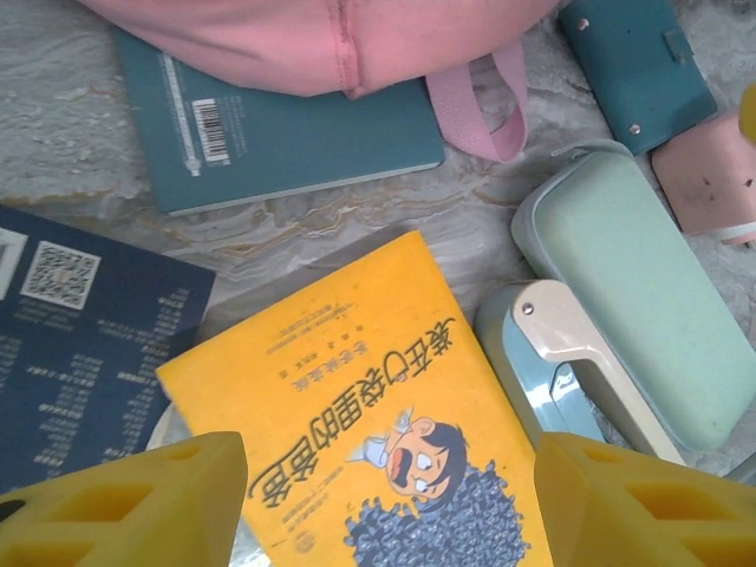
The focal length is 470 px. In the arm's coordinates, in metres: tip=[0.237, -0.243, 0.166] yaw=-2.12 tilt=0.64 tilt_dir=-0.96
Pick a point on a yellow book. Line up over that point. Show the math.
Yellow book: pixel (390, 414)
Spot straight below the gripper: (311, 394)
Offset right in the picture ≈ 0.040 m
Offset up in the picture ≈ -0.011 m
Picture right, in the arm's axes = (cos(yaw), sin(yaw)) = (cos(-2.12), sin(-2.12)) = (-0.522, -0.853)
Picture up, in the arm's axes = (-sin(yaw), cos(yaw)) = (0.853, -0.522)
Move = offset right * picture right + offset up * picture up = 0.040 * (-0.522, -0.853) + (-0.011) * (0.853, -0.522) = (-0.030, -0.028) m
New position = tip + move = (0.237, -0.243) + (-0.030, -0.028) = (0.207, -0.271) m
Distance to move = sqrt((-0.030)^2 + (-0.028)^2) = 0.041 m
Lined up already (within 0.02 m)? 0.041 >= 0.02, so no
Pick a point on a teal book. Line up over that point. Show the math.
Teal book: pixel (284, 130)
Spot straight below the gripper: (311, 394)
Offset right in the picture ≈ -0.016 m
Offset up in the picture ≈ 0.128 m
Picture right, in the arm's axes = (cos(yaw), sin(yaw)) = (cos(-2.12), sin(-2.12)) = (-0.522, -0.853)
Picture up, in the arm's axes = (-sin(yaw), cos(yaw)) = (0.853, -0.522)
Move = offset right * picture right + offset up * picture up = -0.016 * (-0.522, -0.853) + 0.128 * (0.853, -0.522) = (0.118, -0.053) m
New position = tip + move = (0.237, -0.243) + (0.118, -0.053) = (0.355, -0.296) m
Distance to move = sqrt(0.118^2 + (-0.053)^2) = 0.129 m
Lined up already (within 0.02 m)? 0.129 >= 0.02, so no
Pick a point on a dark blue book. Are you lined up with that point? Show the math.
Dark blue book: pixel (83, 343)
Spot straight below the gripper: (311, 394)
Offset right in the picture ≈ -0.100 m
Offset up in the picture ≈ 0.024 m
Picture right, in the arm's axes = (cos(yaw), sin(yaw)) = (cos(-2.12), sin(-2.12)) = (-0.522, -0.853)
Picture up, in the arm's axes = (-sin(yaw), cos(yaw)) = (0.853, -0.522)
Move = offset right * picture right + offset up * picture up = -0.100 * (-0.522, -0.853) + 0.024 * (0.853, -0.522) = (0.073, 0.073) m
New position = tip + move = (0.237, -0.243) + (0.073, 0.073) = (0.310, -0.170) m
Distance to move = sqrt(0.073^2 + 0.073^2) = 0.103 m
Lined up (within 0.02 m)? 0.103 >= 0.02, so no
